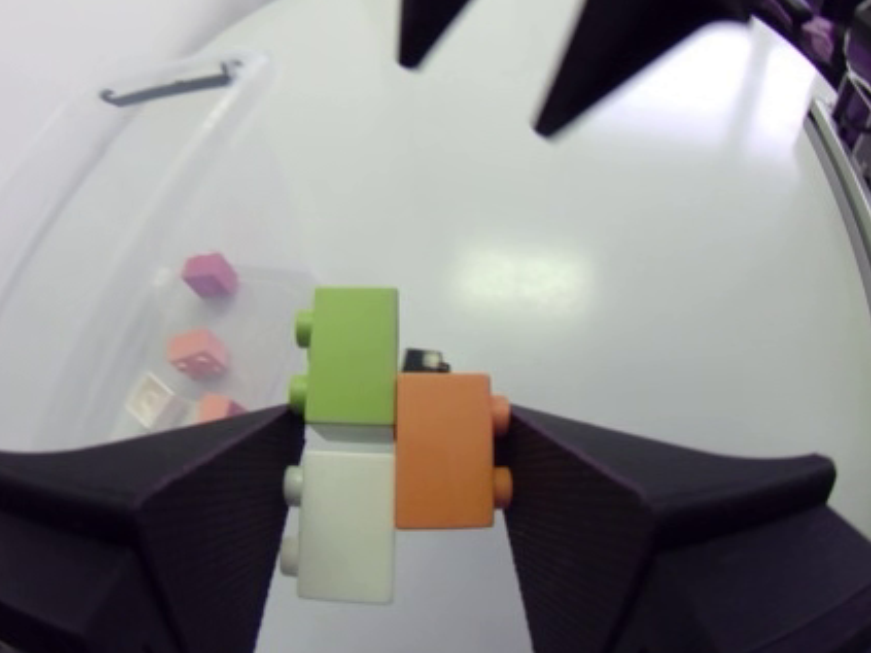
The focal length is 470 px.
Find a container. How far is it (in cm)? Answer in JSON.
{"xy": [81, 345], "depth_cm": 12.8}
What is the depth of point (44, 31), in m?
0.41
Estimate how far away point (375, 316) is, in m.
0.10
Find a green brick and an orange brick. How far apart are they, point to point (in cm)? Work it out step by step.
Green brick: at (346, 332), depth ≈ 9.8 cm
Orange brick: at (447, 410), depth ≈ 9.0 cm
Offset in the image plane ≈ 2.5 cm
Depth offset = 9.8 − 9.0 = 0.8 cm
Straight-line distance = √(offset in the image plane² + depth offset²) = √(2.5² + 0.8²) = 2.6 cm
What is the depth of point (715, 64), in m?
0.41
